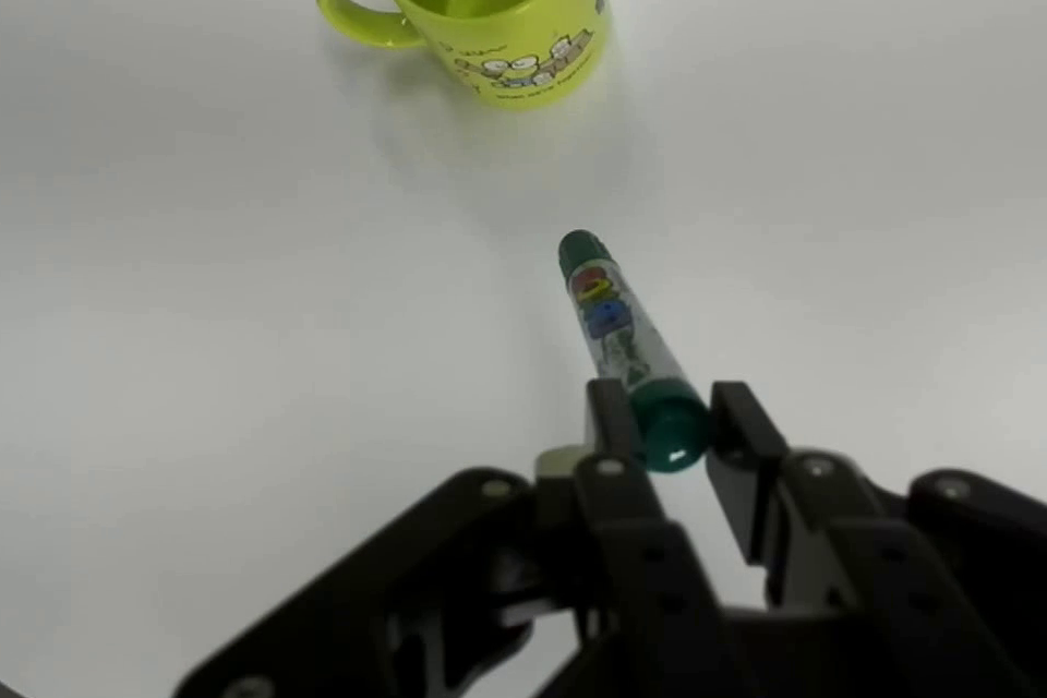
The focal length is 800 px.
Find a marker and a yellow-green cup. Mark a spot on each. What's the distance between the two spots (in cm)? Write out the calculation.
Marker: pixel (634, 358), depth ≈ 17.8 cm
Yellow-green cup: pixel (527, 7), depth ≈ 27.8 cm
Difference in the image plane ≈ 12.2 cm
Depth difference = 27.8 − 17.8 = 10.0 cm
Straight-line distance = √(difference in the image plane² + depth difference²) = √(12.2² + 10.0²) = 15.8 cm
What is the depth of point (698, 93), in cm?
37.1
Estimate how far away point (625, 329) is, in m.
0.192
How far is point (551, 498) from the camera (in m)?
0.128
